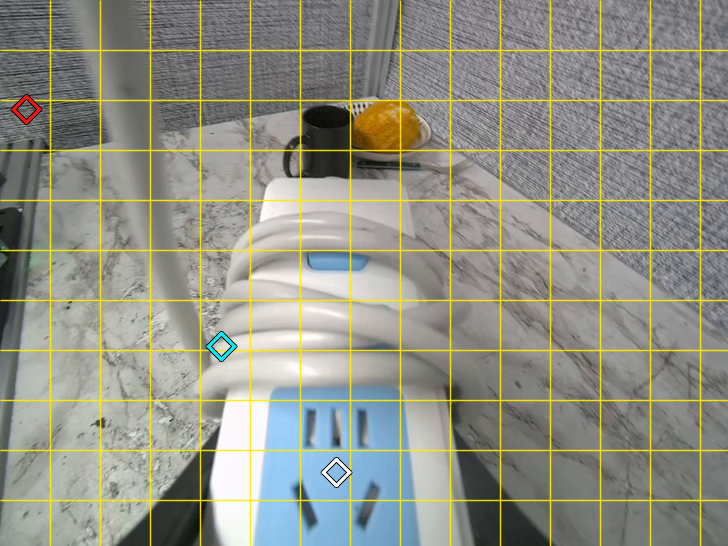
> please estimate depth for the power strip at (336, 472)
6.3 cm.
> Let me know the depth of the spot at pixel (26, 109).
48.2 cm.
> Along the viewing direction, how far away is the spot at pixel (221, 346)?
7.3 cm.
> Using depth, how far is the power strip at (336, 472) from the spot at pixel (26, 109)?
79.6 cm.
